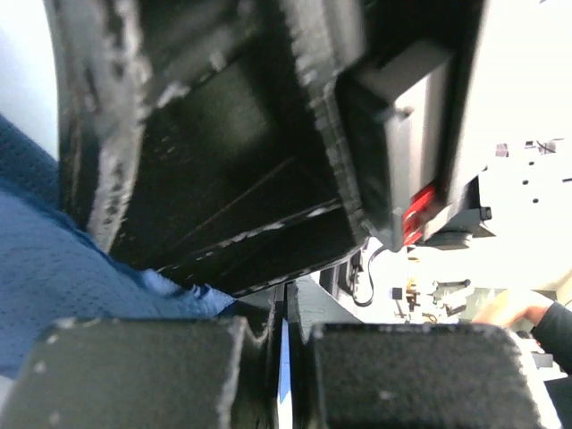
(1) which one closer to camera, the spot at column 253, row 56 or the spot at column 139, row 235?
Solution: spot at column 253, row 56
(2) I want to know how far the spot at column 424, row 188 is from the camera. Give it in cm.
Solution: 6.8
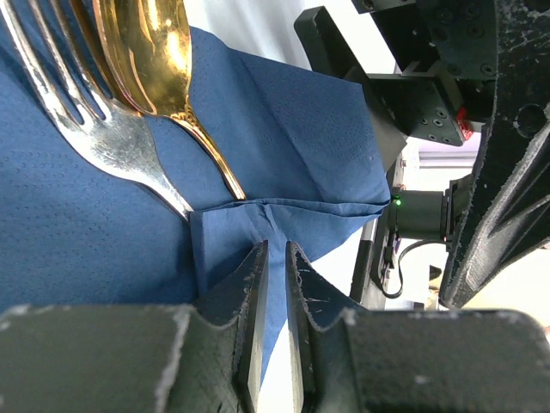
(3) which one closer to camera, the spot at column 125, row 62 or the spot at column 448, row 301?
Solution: spot at column 125, row 62
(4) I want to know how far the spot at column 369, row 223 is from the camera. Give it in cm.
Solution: 37.3
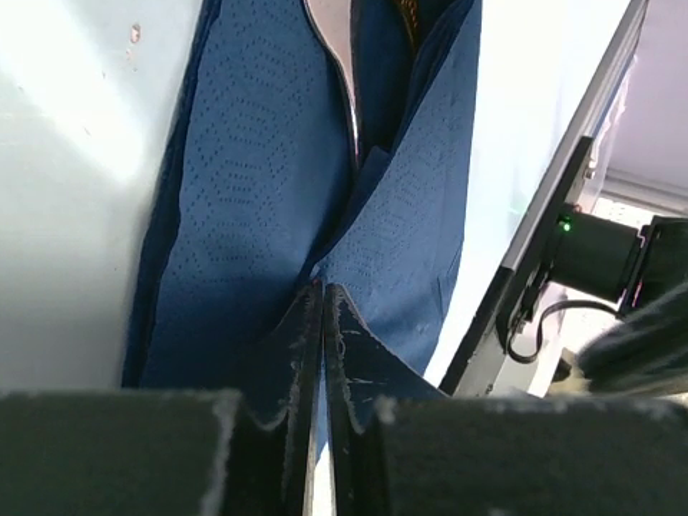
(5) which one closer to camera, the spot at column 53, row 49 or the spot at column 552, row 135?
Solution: spot at column 53, row 49
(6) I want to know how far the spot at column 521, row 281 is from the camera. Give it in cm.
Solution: 41.7
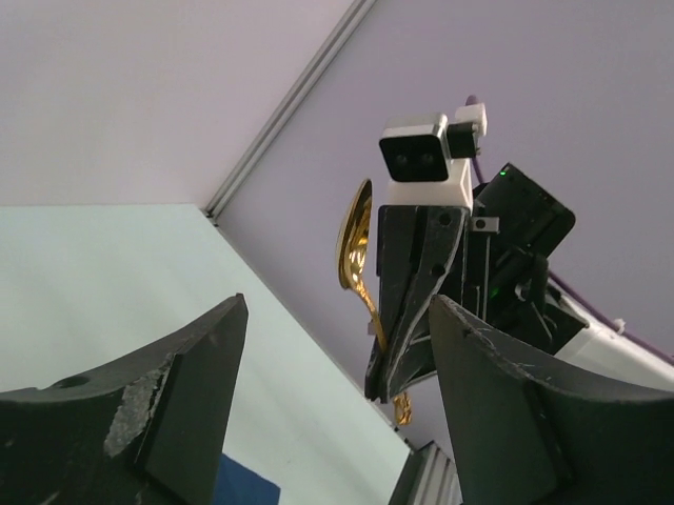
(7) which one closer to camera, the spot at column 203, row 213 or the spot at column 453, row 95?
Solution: spot at column 453, row 95
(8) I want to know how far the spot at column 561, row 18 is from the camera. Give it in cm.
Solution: 70.9
